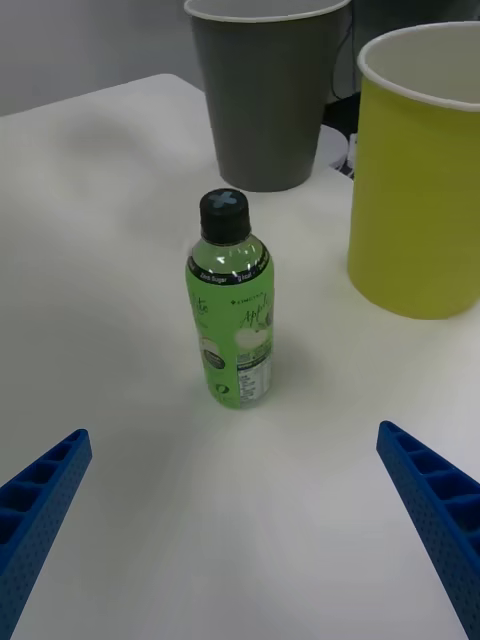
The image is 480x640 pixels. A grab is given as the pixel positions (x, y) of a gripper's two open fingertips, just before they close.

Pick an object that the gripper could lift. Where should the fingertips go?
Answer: [[171, 240], [281, 256]]

